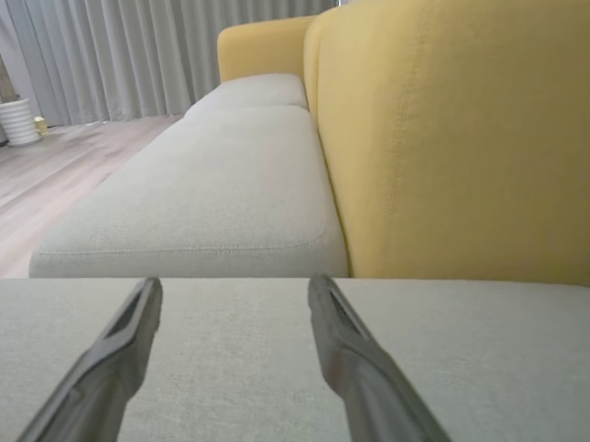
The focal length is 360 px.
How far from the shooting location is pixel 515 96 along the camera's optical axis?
416 millimetres

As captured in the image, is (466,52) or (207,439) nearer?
(207,439)

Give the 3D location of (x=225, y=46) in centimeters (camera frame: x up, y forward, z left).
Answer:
(123.5, 264.8, 49.6)

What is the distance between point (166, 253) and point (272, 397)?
36.3cm

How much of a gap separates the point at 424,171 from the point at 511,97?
4.13 inches

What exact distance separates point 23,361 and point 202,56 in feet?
12.001

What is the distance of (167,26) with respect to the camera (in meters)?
3.334

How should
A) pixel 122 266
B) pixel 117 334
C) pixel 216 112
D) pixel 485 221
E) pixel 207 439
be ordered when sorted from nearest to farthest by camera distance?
1. pixel 117 334
2. pixel 207 439
3. pixel 485 221
4. pixel 122 266
5. pixel 216 112

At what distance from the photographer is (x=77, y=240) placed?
1.891 feet

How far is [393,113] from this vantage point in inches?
17.85

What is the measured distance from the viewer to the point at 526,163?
1.456 feet

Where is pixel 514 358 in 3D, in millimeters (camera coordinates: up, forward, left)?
(-109, 307, -172)

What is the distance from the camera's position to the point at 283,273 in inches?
21.97

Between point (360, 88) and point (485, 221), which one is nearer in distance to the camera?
point (485, 221)

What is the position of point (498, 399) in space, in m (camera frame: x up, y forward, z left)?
(-0.126, 0.268, -0.143)

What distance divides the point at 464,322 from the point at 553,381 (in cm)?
7.8

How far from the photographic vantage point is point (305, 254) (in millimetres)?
571

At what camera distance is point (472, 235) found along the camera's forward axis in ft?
1.583

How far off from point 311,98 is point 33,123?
276.6cm

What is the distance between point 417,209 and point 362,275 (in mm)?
144

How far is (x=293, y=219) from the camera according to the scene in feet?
2.026

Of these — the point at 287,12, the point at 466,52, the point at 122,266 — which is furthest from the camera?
the point at 287,12

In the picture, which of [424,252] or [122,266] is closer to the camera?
[424,252]
